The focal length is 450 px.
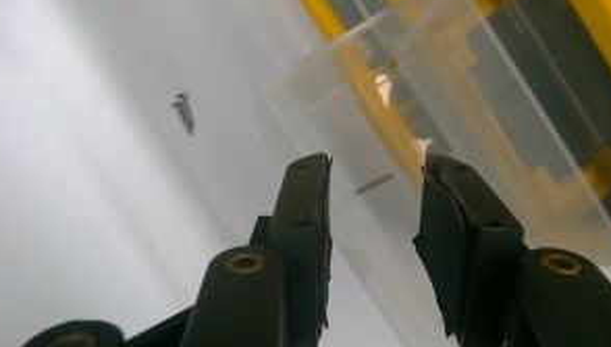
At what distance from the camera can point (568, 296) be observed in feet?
0.20

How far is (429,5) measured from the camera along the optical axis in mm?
159

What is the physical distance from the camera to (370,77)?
30.9 centimetres

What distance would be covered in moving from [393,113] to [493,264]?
24.8 centimetres

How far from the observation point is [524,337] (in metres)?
0.07

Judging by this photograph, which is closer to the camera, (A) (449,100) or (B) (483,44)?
(B) (483,44)

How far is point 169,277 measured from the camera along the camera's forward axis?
311 mm

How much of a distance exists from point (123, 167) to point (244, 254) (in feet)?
0.86

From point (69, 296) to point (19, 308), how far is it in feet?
0.10

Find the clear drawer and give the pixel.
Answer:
(441, 90)

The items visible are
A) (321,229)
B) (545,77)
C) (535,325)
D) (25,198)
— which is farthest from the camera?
(25,198)

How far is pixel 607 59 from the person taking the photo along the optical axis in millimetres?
136

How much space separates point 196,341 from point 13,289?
299 mm

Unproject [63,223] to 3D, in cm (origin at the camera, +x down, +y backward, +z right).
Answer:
(3.3, -30.5, -15.7)

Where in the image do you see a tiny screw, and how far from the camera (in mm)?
(373, 183), 334 mm

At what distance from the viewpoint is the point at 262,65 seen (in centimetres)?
33.2

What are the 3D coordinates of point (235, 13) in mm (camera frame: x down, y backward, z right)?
(-116, -332, -50)

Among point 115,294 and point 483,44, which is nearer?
point 483,44

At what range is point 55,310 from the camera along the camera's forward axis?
300mm
